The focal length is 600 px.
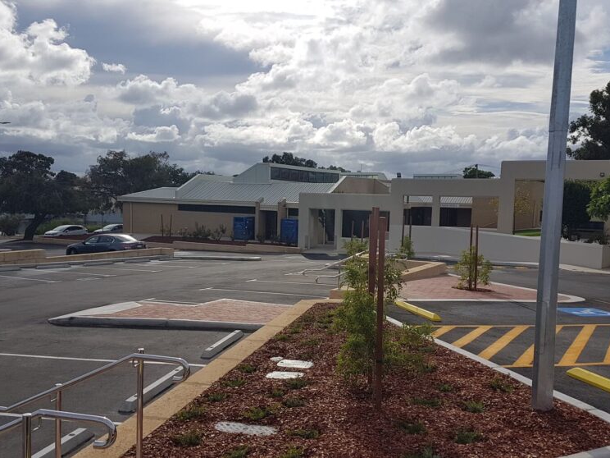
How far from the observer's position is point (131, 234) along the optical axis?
2179 inches

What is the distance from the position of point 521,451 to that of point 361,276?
2.54 m

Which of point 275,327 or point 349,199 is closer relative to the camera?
point 275,327

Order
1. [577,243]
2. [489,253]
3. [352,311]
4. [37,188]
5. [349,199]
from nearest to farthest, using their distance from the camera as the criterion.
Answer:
[352,311] < [577,243] < [489,253] < [349,199] < [37,188]

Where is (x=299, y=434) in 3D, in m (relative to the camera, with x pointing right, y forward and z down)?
(-0.05, 5.52, 1.88)

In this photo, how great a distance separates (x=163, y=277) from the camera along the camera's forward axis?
2353cm

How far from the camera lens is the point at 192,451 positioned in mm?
5183

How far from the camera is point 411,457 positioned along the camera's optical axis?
5.01 metres

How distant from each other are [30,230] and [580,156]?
160 feet

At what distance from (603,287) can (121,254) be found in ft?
77.0

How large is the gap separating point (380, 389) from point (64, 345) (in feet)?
21.5

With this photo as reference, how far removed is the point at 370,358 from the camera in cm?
651

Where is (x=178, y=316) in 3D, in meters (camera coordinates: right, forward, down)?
(-2.63, 12.50, 1.81)

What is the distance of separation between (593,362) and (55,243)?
47567mm

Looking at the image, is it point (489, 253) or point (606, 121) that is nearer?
point (489, 253)

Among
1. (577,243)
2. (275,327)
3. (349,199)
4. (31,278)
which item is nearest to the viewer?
(275,327)

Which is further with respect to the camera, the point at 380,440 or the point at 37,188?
the point at 37,188

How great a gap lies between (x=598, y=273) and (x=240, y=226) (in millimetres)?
30545

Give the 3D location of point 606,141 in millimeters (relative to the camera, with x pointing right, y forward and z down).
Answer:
(25017, 50334, -7249)

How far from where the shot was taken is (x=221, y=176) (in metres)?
65.1

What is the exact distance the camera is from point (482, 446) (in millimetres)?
5345

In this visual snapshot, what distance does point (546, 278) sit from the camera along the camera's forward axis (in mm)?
6138

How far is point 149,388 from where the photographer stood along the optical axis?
729 cm
